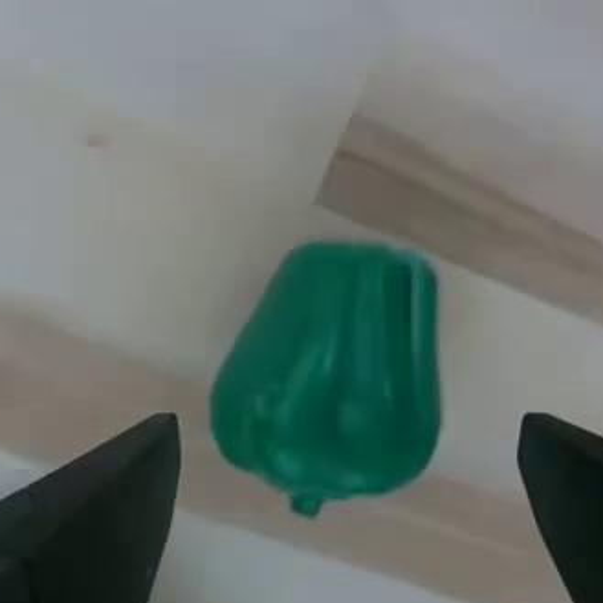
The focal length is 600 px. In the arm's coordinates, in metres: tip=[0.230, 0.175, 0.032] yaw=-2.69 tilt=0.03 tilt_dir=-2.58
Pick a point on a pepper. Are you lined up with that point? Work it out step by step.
Pepper: at (330, 374)
Where the gripper would land: (351, 435)
Gap right in the picture: about -0.004 m
Gap up in the picture: about 0.010 m
Picture right, in the arm's axes = (cos(yaw), sin(yaw)) = (cos(-2.69), sin(-2.69)) = (-0.900, -0.436)
Picture up, in the arm's axes = (-sin(yaw), cos(yaw)) = (0.436, -0.900)
Move = gap right * picture right + gap up * picture up = -0.004 * (-0.900, -0.436) + 0.010 * (0.436, -0.900) = (0.008, -0.007) m
New position = tip + move = (0.230, 0.175) + (0.008, -0.007) = (0.238, 0.168) m
Distance to move = sqrt(0.008^2 + (-0.007)^2) = 0.011 m
Lined up (within 0.02 m)? 0.011 < 0.02, so yes
